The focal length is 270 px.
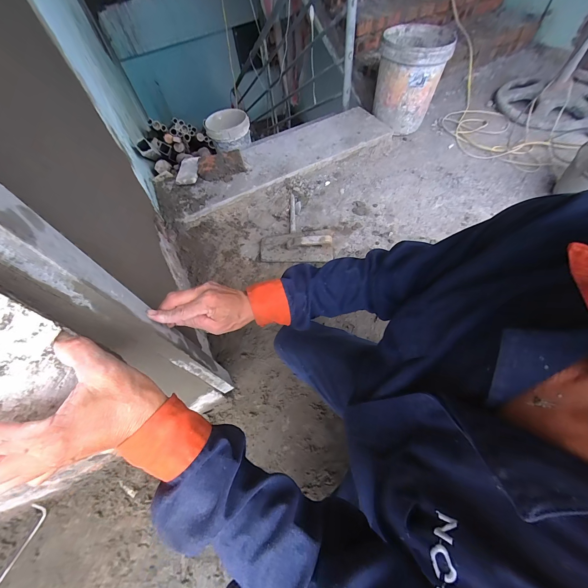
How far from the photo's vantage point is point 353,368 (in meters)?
0.558

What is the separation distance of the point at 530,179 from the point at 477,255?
50.12 inches

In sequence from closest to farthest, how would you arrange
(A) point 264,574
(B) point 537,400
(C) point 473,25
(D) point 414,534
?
1. (B) point 537,400
2. (D) point 414,534
3. (A) point 264,574
4. (C) point 473,25

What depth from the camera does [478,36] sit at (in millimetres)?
1425

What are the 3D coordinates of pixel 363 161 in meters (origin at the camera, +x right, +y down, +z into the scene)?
(0.334, -0.640, 1.298)

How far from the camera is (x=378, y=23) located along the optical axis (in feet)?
4.757

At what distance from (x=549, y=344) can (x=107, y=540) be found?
3.209 ft

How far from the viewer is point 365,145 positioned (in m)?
1.294

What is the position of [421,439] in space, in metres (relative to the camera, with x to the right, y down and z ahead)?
(0.125, 0.142, 0.264)

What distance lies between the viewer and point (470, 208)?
43.18 inches

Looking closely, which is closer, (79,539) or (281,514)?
(281,514)

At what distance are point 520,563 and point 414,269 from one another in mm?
278

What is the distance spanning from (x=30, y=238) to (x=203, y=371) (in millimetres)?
373

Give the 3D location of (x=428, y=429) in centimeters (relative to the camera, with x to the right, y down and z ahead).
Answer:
(13.0, 13.1, 26.0)

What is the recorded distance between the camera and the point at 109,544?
66.0cm

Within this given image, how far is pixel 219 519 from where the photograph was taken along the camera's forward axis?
22.7 cm

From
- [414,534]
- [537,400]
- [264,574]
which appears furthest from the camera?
[264,574]

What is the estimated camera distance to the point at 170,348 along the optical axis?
1.338ft

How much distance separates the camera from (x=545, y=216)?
22.3 centimetres

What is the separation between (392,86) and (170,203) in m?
1.127

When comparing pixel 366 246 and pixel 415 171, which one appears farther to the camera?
pixel 415 171

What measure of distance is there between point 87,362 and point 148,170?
4.453 feet

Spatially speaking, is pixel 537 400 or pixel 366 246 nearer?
pixel 537 400
